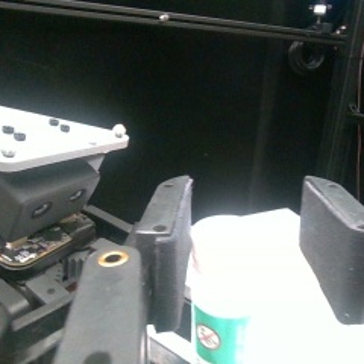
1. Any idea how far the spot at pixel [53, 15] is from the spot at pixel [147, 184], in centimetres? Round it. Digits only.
60
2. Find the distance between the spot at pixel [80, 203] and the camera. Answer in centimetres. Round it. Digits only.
17
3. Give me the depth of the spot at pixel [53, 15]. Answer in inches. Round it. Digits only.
37
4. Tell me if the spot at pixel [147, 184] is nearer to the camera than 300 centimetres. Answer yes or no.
yes
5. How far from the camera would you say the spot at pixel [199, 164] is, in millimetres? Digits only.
1287
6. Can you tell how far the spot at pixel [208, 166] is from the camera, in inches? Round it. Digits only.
51
